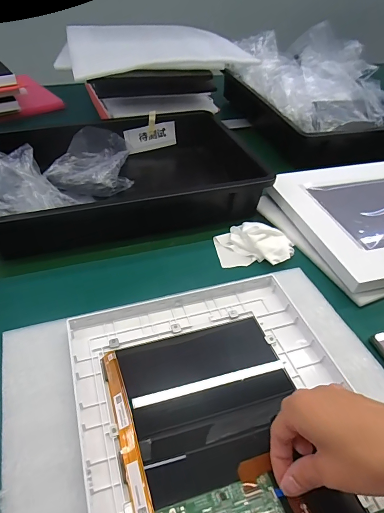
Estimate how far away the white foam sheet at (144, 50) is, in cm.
64.9
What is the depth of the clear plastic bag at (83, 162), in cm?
56.9
